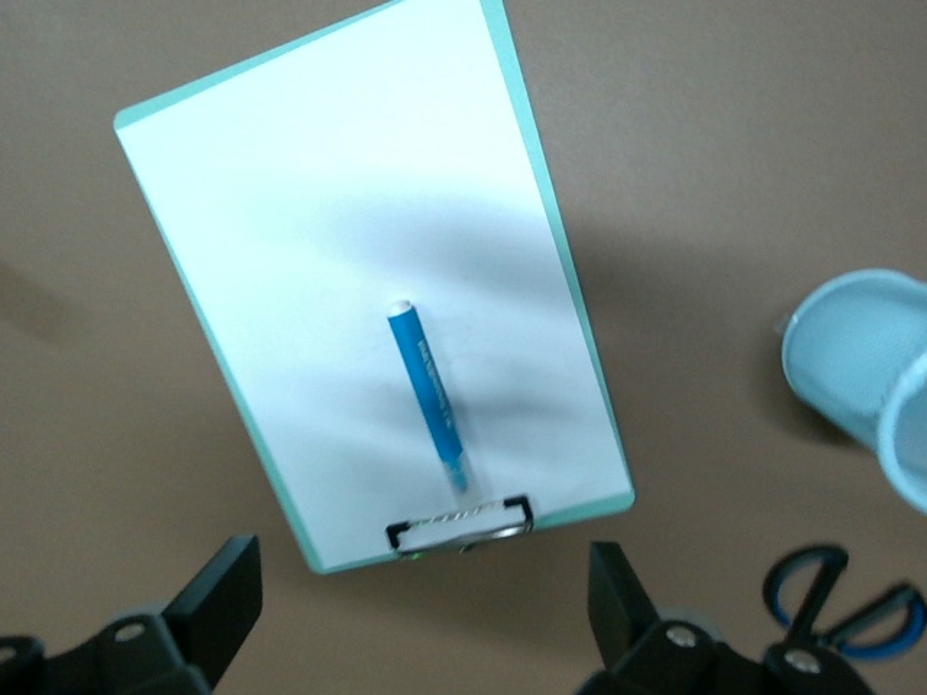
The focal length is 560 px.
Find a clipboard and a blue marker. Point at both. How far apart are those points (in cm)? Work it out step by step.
Clipboard: pixel (355, 170), depth: about 30.5 cm
Blue marker: pixel (403, 317), depth: about 31.3 cm
Difference across the image: about 8.4 cm
Depth difference = 31.3 - 30.5 = 0.8 cm
Straight-line distance = sqrt(difference across the image^2 + depth difference^2) = sqrt(8.4^2 + 0.8^2) = 8.4 cm
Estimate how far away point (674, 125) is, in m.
0.285
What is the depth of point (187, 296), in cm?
33.7
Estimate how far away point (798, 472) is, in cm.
33.1
